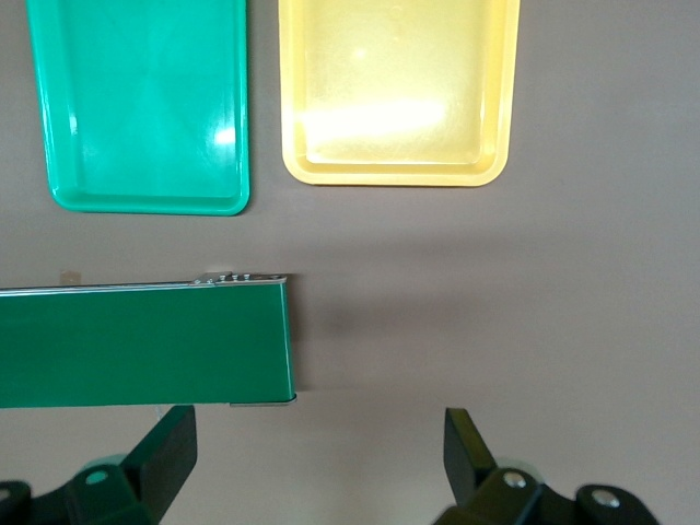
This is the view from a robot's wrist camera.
**Question:** how far sideways is the yellow tray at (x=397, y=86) from the tool tip
Give it in cm.
**Answer:** Right: 6.8 centimetres.

**Question:** How far forward along the tool axis does the yellow tray sit relative to the gripper's fingertips, in cm?
**Answer:** 37.1 centimetres.

**Question:** How far should the fingers shift up or down, in the wrist frame, to be in line with the yellow tray, in cm?
**Answer:** Up: 23.1 centimetres.

